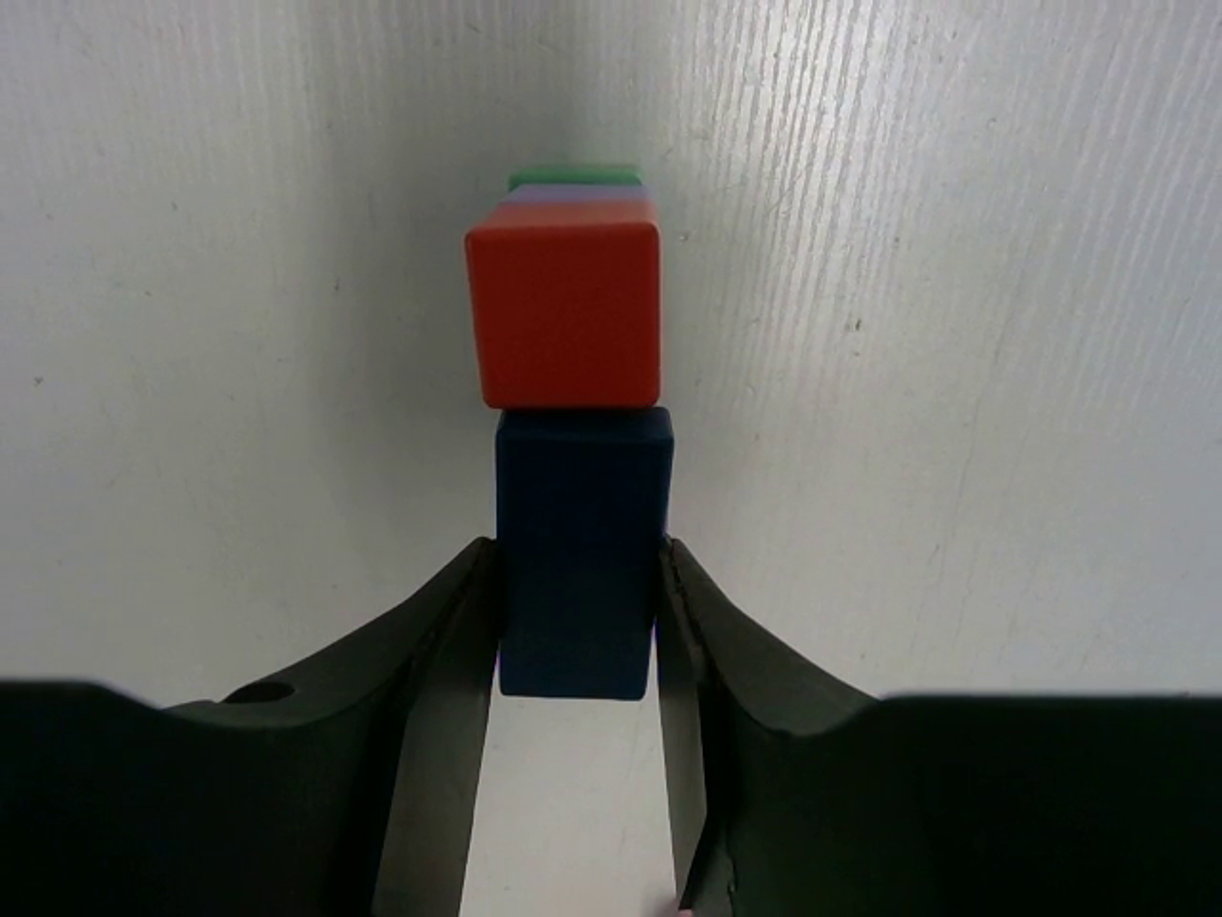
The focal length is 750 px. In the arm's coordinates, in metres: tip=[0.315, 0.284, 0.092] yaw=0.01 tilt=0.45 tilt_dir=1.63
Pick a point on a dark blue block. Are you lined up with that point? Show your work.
Dark blue block: at (583, 476)
Spot straight below the gripper: (579, 553)
Offset right in the picture: about 0.001 m
Offset up in the picture: about 0.024 m
Picture right, in the arm's axes = (cos(yaw), sin(yaw)) = (cos(0.01), sin(0.01)) = (1.000, 0.010)
Picture up, in the arm's axes = (-sin(yaw), cos(yaw)) = (-0.010, 1.000)
Move = offset right * picture right + offset up * picture up = 0.001 * (1.000, 0.010) + 0.024 * (-0.010, 1.000) = (0.001, 0.024) m
New position = tip + move = (0.315, 0.284) + (0.001, 0.024) = (0.316, 0.308) m
Distance to move = sqrt(0.001^2 + 0.024^2) = 0.024 m
Lined up (within 0.02 m)? 0.024 >= 0.02, so no
